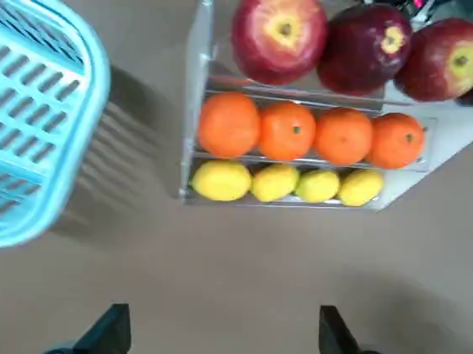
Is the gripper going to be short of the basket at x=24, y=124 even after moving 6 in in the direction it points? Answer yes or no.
Yes
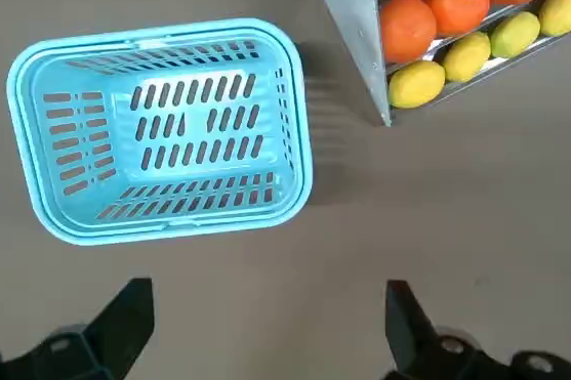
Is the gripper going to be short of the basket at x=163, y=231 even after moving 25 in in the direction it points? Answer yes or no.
No
